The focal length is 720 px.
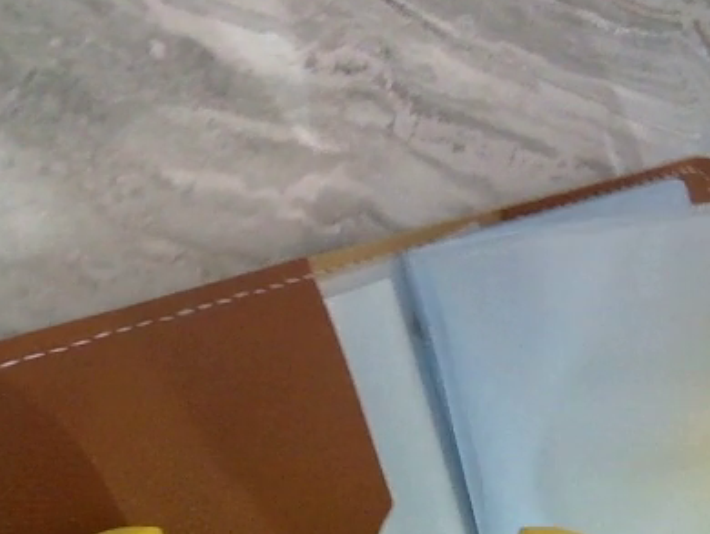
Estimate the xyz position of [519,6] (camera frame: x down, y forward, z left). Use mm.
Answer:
(-56, 157, -35)

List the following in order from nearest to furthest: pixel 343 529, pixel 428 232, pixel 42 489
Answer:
pixel 42 489, pixel 343 529, pixel 428 232

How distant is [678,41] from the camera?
0.191 metres

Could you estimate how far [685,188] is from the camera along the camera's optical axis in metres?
0.183

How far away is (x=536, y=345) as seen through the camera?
13.9 cm

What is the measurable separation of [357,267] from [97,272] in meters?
0.044

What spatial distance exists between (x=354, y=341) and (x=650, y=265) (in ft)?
0.239

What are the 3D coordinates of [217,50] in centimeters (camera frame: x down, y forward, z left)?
(-3.4, 11.4, 2.2)

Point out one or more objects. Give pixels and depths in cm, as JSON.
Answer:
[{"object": "pale bluish card", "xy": [612, 389], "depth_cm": 14.3}, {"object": "card holder", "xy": [193, 443], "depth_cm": 10.1}]

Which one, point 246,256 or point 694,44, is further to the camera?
point 694,44

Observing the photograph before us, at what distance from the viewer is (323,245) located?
0.121 m

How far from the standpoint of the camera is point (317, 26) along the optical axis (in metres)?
0.126

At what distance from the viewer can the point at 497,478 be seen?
131 millimetres

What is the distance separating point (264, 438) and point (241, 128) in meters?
0.049

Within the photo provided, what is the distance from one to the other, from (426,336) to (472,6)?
70mm

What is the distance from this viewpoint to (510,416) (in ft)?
0.438

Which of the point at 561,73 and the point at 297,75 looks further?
the point at 561,73

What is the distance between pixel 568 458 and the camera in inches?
5.41
